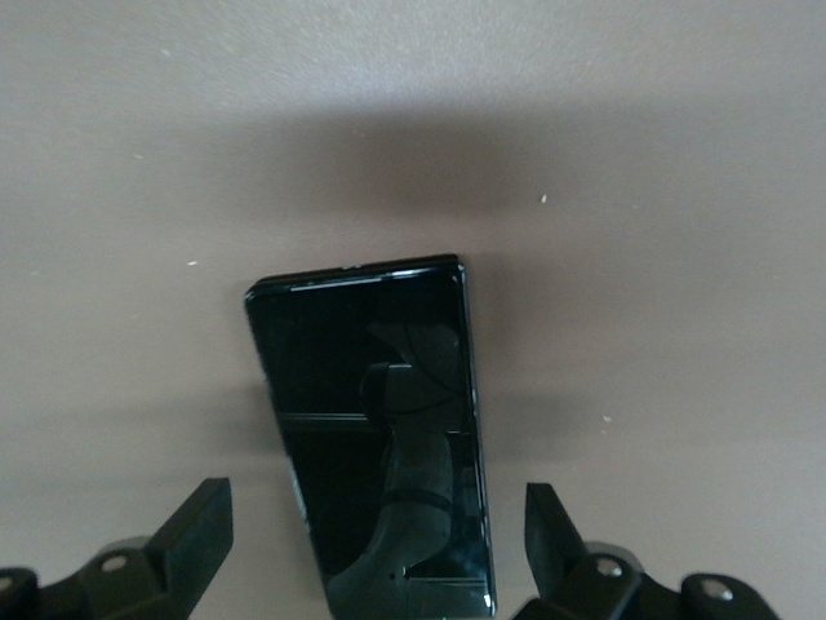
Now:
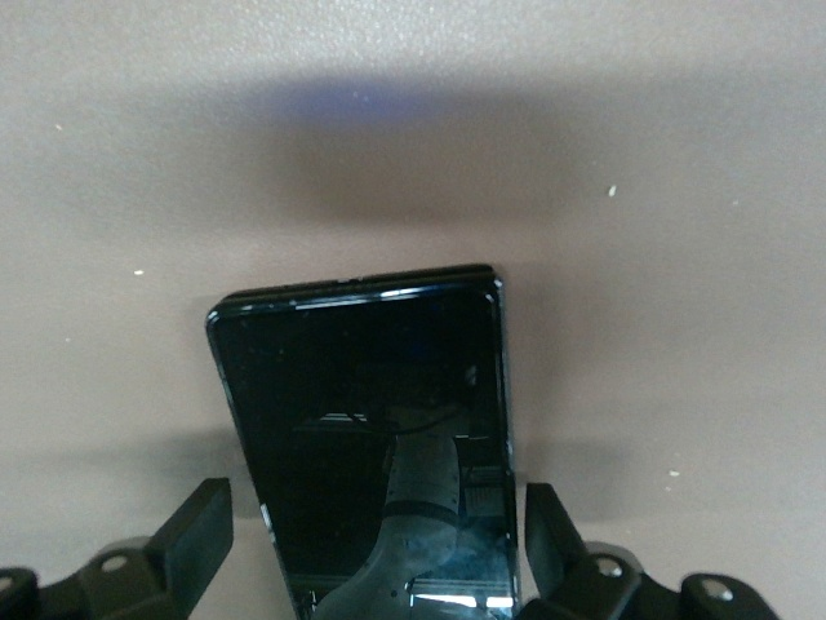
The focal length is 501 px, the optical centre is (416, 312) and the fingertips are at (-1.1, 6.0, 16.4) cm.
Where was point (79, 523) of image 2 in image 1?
[133, 469]
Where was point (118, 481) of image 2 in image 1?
[168, 432]
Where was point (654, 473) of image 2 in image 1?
[591, 419]
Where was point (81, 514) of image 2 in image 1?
[136, 461]
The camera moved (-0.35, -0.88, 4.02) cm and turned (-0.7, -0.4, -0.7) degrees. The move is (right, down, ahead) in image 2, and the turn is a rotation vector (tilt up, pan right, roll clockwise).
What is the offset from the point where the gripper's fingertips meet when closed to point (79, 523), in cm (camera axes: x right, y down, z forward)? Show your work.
In image 1: (133, 469)
Lens distortion: small
With the camera's turn undone = (133, 469) rotated by (0.7, 0.4, 0.7) degrees = (137, 458)
Disparity in y = 458 - 523 = -65 px
Pixels from centre = 458 - 312 = 146 px
Depth = (focal length * move down - pixels from centre * move ahead) / disparity = (501 * (-0.88) - 146 * 4.02) / (-65) = (-440.88 - 586.92) / (-65) = -1027.8 / (-65) = 15.8 cm
Right of the camera ~ -10.8 cm
Down from the camera ~ 6.8 cm
Offset = (right, down, depth) - fingertips = (-10.8, 6.8, 15.8) - (-1.1, 6.0, 16.4) = (-9.7, 0.8, -0.6) cm
Is that point where the fingertips would close? no
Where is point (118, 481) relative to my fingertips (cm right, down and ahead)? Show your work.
In image 1: (168, 432)
Lens distortion: small
With the camera's turn undone = (168, 432) rotated by (0.7, 0.4, 0.7) degrees = (172, 422)
Disparity in y = 422 - 481 = -59 px
Pixels from centre = 422 - 312 = 110 px
Depth = (focal length * move down - pixels from centre * move ahead) / disparity = (501 * (-0.88) - 110 * 4.02) / (-59) = (-440.88 - 442.2) / (-59) = -883.08 / (-59) = 15.0 cm
Right of the camera = (x - centre x) * depth / focal length = (118 - 416) * 15.0 / 501 = -8.9 cm
Down from the camera = (y - centre y) * depth / focal length = (481 - 312) * 15.0 / 501 = 5.1 cm
Offset = (right, down, depth) - fingertips = (-8.9, 5.1, 15.0) - (-1.1, 6.0, 16.4) = (-7.8, -0.9, -1.4) cm
Is that point where the fingertips would close? no
